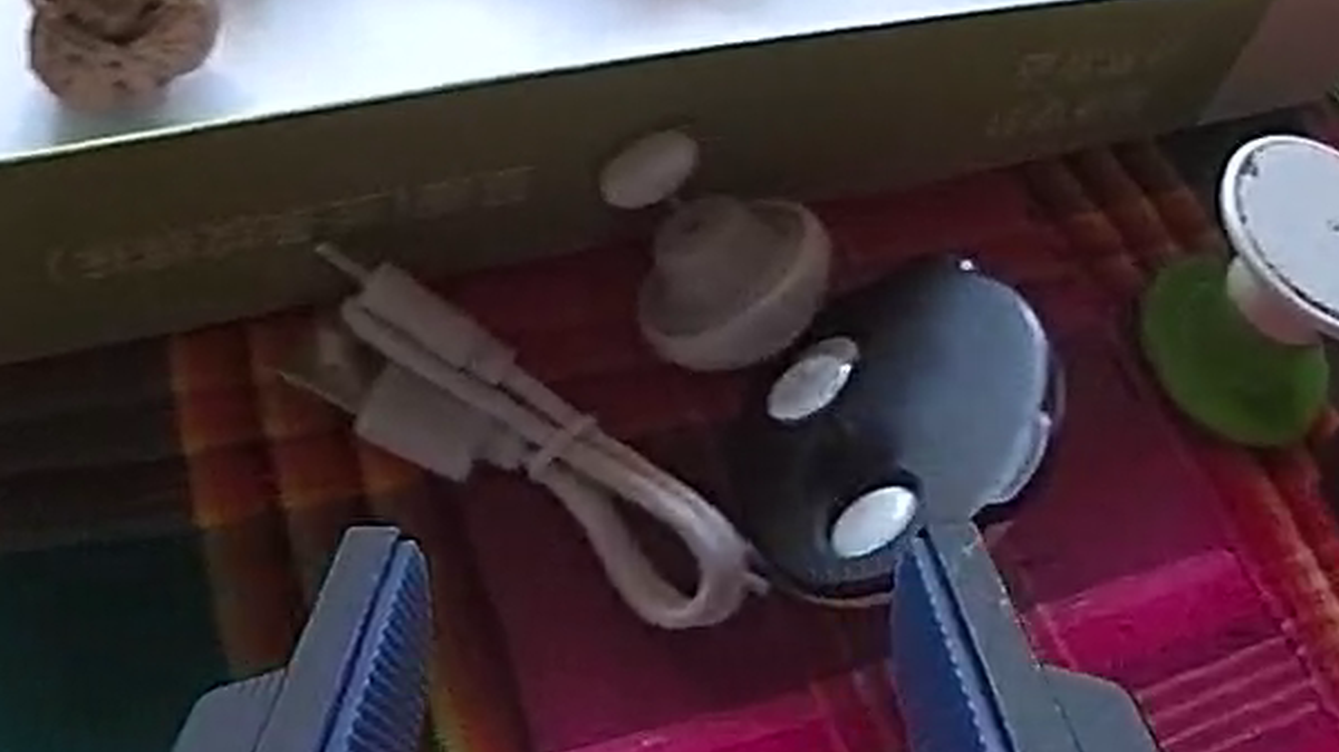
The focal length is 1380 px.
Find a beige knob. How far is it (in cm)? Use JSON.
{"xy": [730, 259], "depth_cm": 16.5}
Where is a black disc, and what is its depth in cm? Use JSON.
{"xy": [893, 427], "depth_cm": 15.0}
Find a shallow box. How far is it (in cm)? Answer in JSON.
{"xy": [570, 126], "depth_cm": 16.2}
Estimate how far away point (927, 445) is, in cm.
14.6
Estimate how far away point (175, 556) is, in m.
0.15
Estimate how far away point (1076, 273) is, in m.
0.20
